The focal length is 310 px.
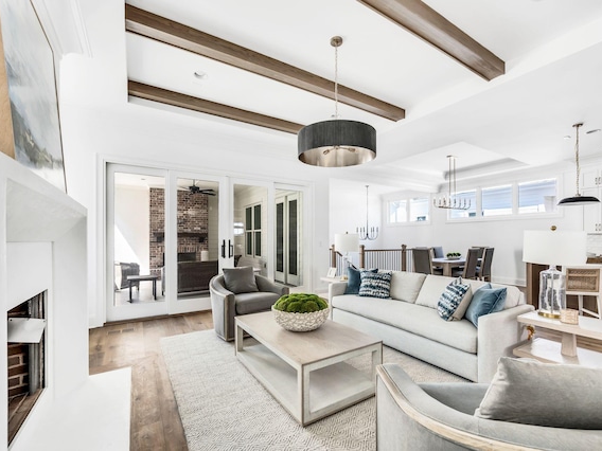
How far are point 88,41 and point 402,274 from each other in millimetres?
3729

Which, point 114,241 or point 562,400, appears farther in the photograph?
point 114,241

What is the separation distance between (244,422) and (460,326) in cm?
183

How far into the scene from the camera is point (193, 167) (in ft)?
15.4

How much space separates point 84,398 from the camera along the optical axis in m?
2.05

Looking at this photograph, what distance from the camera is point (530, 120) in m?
3.78

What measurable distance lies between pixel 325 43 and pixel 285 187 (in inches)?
125

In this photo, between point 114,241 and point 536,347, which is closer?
point 536,347

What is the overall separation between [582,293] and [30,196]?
17.6ft

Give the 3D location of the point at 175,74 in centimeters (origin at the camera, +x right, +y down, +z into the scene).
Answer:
(-128, -155, 322)

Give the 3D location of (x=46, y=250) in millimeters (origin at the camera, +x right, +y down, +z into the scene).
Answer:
(-1544, 151, 1927)

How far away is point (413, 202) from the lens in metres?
9.41

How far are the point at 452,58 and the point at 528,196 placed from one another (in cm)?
569

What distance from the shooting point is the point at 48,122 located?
5.92ft

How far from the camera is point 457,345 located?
8.09 feet

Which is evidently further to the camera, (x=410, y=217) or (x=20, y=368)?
(x=410, y=217)

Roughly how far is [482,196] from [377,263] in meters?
3.10

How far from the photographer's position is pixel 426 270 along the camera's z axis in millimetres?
6188

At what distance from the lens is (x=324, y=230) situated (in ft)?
19.7

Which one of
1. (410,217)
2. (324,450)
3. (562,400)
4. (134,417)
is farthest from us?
(410,217)

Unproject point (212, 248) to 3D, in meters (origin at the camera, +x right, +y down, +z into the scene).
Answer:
(-1.38, 0.36, 4.89)

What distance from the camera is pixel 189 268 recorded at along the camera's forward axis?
4.71 metres

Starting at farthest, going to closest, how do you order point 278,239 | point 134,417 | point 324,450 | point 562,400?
point 278,239, point 134,417, point 324,450, point 562,400
